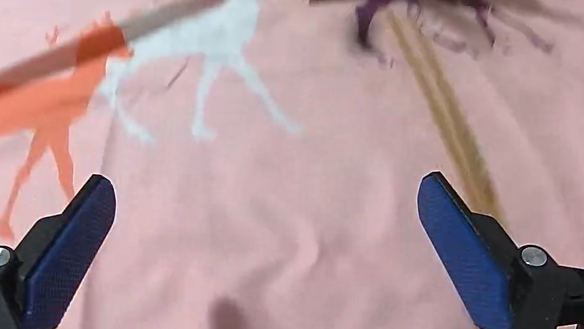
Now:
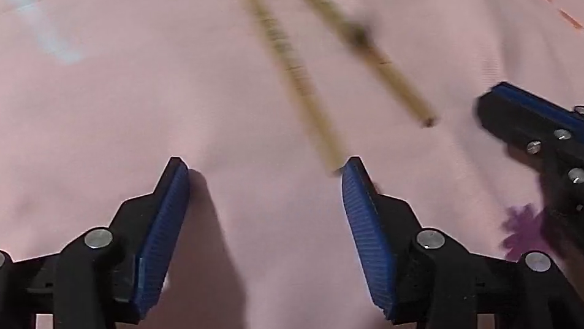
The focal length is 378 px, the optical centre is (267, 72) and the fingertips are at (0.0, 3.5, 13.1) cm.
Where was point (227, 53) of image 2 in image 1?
[415, 142]
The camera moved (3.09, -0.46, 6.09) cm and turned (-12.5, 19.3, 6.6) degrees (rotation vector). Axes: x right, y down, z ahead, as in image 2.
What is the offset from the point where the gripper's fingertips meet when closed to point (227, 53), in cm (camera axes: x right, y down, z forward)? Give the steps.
Match in image 1: (415, 142)
Lens distortion: too large to triangulate
Depth by eye ≈ 16.1 cm
Right of the camera = (x - centre x) · depth / focal length = (227 - 267) · 16.1 / 378 = -1.7 cm
Down from the camera = (y - centre y) · depth / focal length = (53 - 72) · 16.1 / 378 = -0.8 cm
Offset = (right, down, depth) - fingertips = (-1.7, -0.8, 16.1) - (0.0, 3.5, 13.1) = (-1.7, -4.3, 3.0) cm
Would the fingertips close on that exact spot? no
